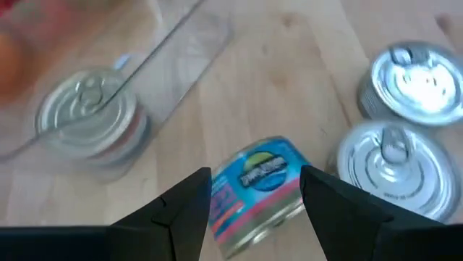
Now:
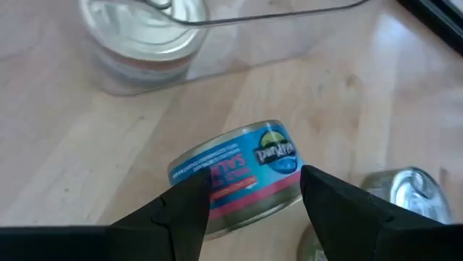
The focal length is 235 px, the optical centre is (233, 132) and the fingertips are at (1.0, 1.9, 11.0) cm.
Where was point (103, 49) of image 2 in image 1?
[88, 158]
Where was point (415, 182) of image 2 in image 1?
[398, 59]
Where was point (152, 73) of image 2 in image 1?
[127, 145]
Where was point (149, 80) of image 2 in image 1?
[129, 151]
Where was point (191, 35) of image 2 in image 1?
[126, 98]
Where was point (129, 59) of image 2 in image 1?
[102, 151]
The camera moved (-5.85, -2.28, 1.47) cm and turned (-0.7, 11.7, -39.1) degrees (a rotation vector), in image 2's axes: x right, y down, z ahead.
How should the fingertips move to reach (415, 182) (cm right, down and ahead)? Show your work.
In image 1: (398, 59)
Lens distortion: small
With the camera's turn undone = (398, 59) rotated by (0.7, -11.7, 39.1) degrees = (346, 157)
Disparity in x = 346 - 415 = -69 px
Pixels from centre = 346 - 233 = 113 px
Depth = (focal length · move right - pixels from centre · move ahead) / disparity = (235 · (-5.85) - 113 · 1.47) / (-69) = (-1374.75 - 166.11) / (-69) = -1540.86 / (-69) = 22.3 cm
Right of the camera ≈ 17.6 cm
Down from the camera ≈ 4.8 cm
Offset = (right, down, depth) - fingertips = (17.6, 4.8, 22.3) - (1.0, 1.9, 11.0) = (16.6, 2.9, 11.3) cm
Between the fingers? no
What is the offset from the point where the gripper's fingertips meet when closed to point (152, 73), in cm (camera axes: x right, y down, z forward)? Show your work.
In image 1: (127, 145)
Lens distortion: small
With the camera's turn undone = (127, 145) rotated by (0.7, -11.7, 39.1) degrees = (85, 48)
Disparity in x = 85 - 152 = -67 px
Pixels from centre = 85 - 233 = -148 px
Depth = (focal length · move right - pixels from centre · move ahead) / disparity = (235 · (-5.85) - (-148) · 1.47) / (-67) = (-1374.75 - (-217.56)) / (-67) = -1157.19 / (-67) = 17.3 cm
Right of the camera = (x - centre x) · depth / focal length = (152 - 233) · 17.3 / 235 = -6.0 cm
Down from the camera = (y - centre y) · depth / focal length = (73 - 132) · 17.3 / 235 = -4.3 cm
Offset = (right, down, depth) - fingertips = (-6.0, -4.3, 17.3) - (1.0, 1.9, 11.0) = (-7.0, -6.2, 6.3) cm
Between the fingers? no
